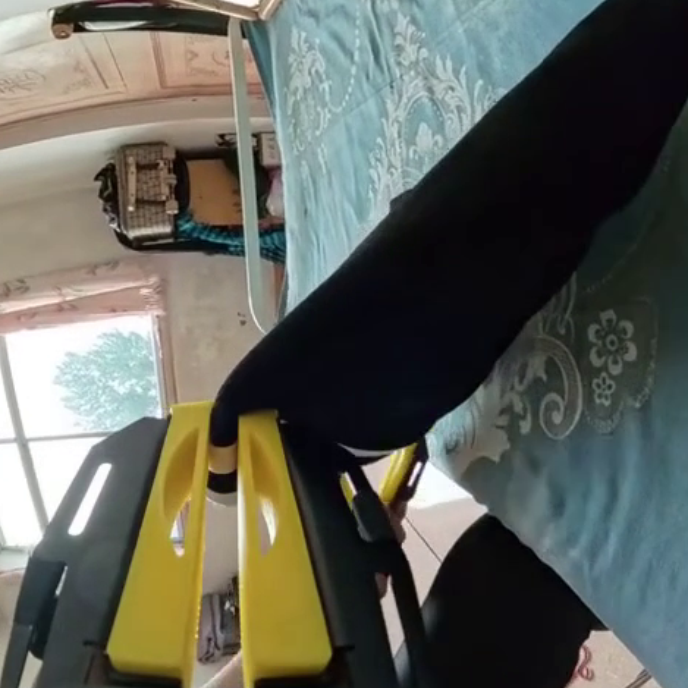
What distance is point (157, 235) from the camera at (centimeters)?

240.6 cm.

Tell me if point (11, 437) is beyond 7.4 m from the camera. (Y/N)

N.

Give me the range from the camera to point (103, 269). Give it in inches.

116.7 in.

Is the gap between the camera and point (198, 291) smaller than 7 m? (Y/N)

Y.

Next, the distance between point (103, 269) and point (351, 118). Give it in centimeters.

303.1 cm.

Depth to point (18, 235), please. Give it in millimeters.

2692 mm.

